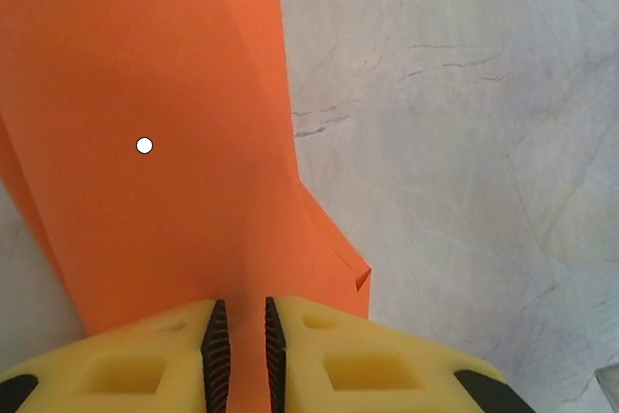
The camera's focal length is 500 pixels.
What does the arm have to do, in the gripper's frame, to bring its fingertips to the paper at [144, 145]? Left by 0.6 inches; up by 1.4 inches; forward by 0.1 inches
